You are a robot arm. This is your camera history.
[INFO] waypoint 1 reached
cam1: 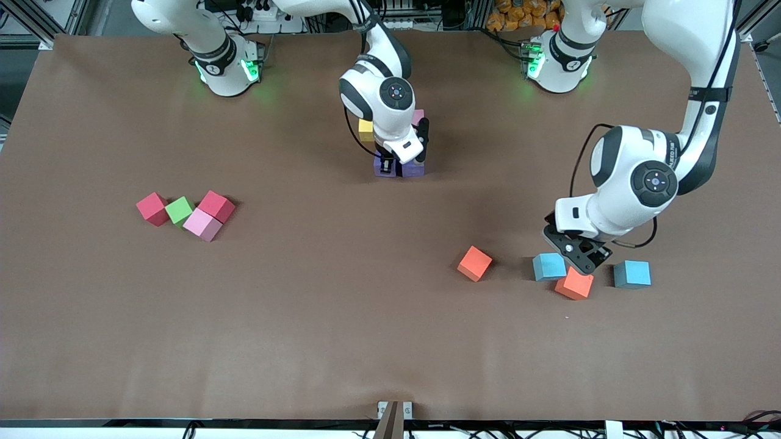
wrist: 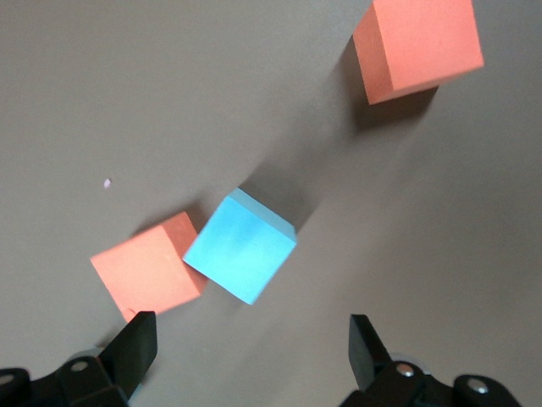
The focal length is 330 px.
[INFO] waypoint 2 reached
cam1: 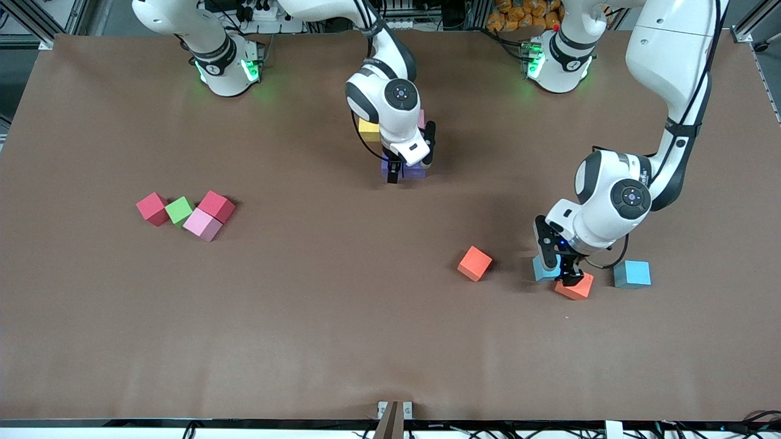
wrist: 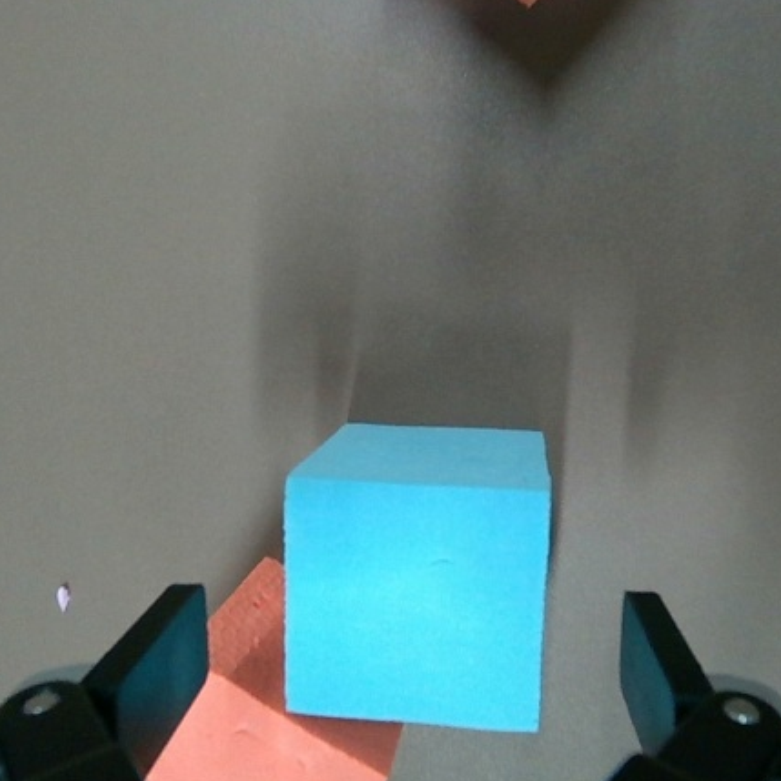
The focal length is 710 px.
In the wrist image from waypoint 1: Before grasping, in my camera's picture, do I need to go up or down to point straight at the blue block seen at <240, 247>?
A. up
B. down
A
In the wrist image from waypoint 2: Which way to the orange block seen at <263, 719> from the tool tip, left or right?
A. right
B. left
B
